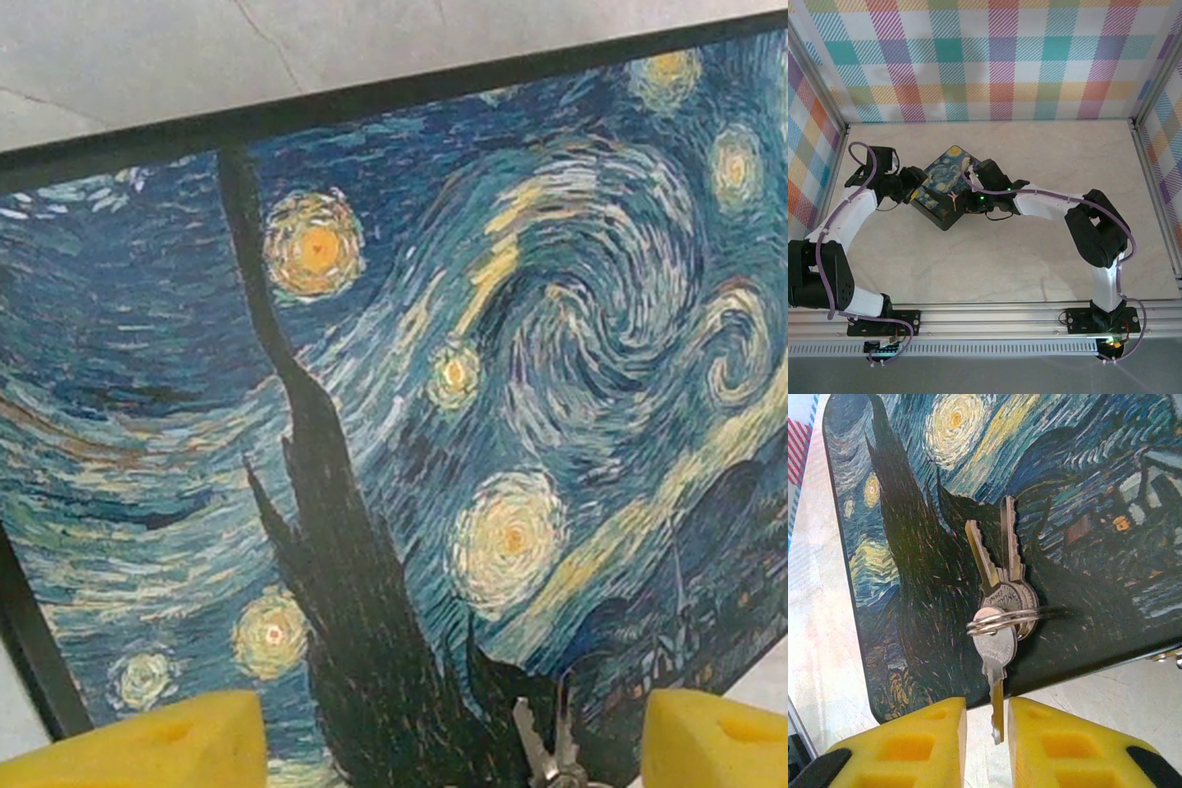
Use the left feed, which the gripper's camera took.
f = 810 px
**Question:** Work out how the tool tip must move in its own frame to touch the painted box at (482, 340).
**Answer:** right 0.6 cm, then up 1.9 cm, then forward 7.7 cm

